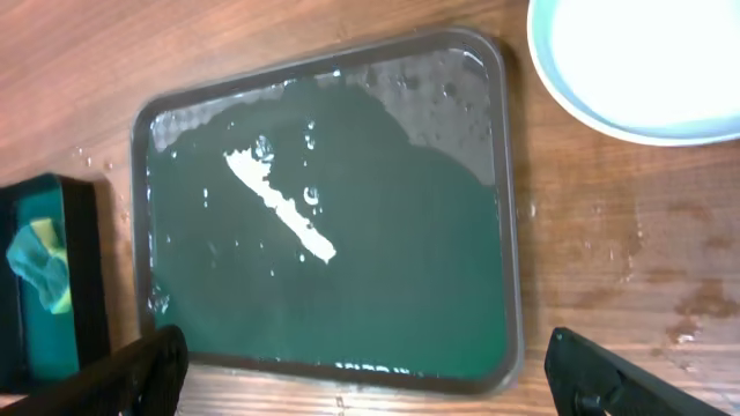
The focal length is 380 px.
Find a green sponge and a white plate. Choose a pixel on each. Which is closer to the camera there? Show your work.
Green sponge: at (37, 253), depth ≈ 46.6 cm
White plate: at (636, 58), depth ≈ 26.0 cm
Compare the depths: 26.0 < 46.6
Answer: white plate
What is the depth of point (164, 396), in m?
0.085
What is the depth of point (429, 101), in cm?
31.7
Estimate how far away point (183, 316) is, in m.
0.415
